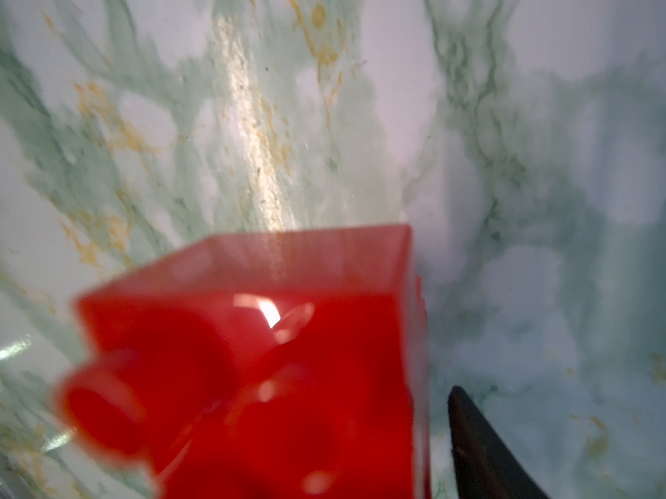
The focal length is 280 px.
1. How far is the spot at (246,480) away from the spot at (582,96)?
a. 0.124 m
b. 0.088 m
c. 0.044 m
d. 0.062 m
a.
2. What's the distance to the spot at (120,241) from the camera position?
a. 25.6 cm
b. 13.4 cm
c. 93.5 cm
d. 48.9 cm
b.
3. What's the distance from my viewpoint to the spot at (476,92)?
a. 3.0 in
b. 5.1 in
a.
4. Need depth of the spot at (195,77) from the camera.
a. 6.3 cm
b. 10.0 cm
b.
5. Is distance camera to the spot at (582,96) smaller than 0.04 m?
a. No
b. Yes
a.
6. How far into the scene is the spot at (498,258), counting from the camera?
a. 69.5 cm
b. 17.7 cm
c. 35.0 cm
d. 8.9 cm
d.
